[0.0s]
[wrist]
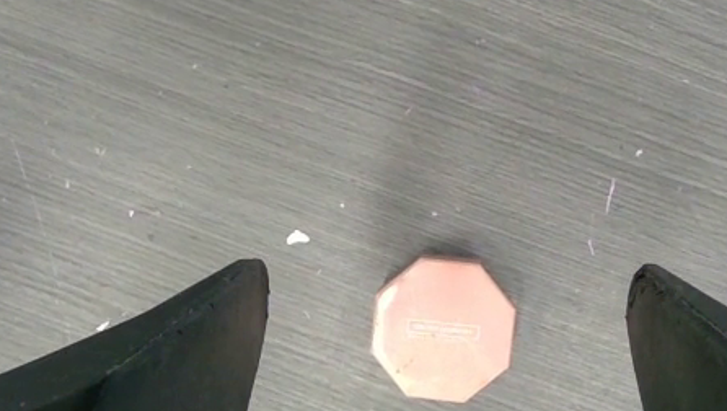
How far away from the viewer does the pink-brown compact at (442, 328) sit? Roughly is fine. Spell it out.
Thirty-one centimetres.
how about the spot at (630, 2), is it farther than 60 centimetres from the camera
No.
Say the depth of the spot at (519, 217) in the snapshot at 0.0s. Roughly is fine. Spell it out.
Thirty-four centimetres.
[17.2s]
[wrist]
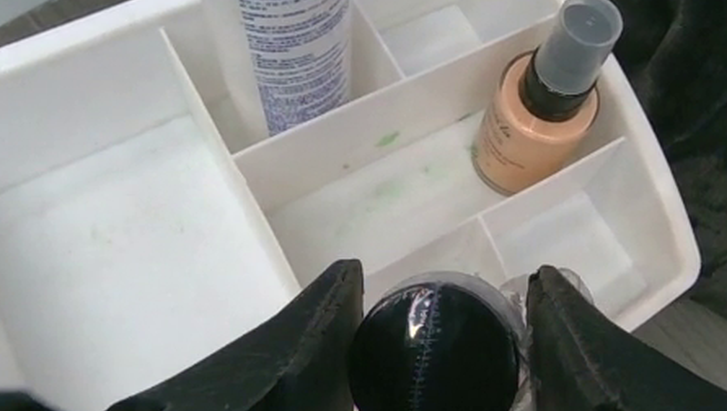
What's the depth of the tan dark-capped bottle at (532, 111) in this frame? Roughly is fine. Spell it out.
Twenty-three centimetres.
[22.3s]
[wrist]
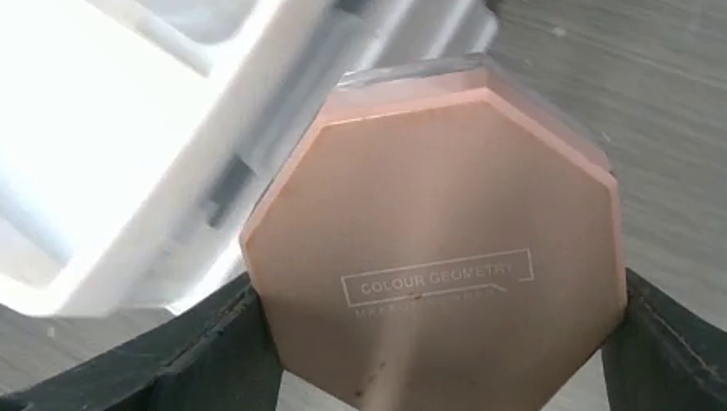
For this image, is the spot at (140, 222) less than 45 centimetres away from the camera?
Yes.
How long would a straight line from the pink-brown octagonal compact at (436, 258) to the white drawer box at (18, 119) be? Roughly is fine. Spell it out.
Twenty-four centimetres.
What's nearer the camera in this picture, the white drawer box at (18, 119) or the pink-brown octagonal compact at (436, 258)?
The pink-brown octagonal compact.
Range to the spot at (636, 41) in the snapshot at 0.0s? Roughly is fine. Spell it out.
Thirty-three centimetres.
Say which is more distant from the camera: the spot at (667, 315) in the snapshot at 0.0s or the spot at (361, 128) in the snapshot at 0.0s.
The spot at (361, 128) in the snapshot at 0.0s.
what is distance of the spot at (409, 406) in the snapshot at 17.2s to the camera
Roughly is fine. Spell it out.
Eleven centimetres.
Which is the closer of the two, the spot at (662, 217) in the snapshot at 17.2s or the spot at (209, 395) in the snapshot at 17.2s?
The spot at (209, 395) in the snapshot at 17.2s.
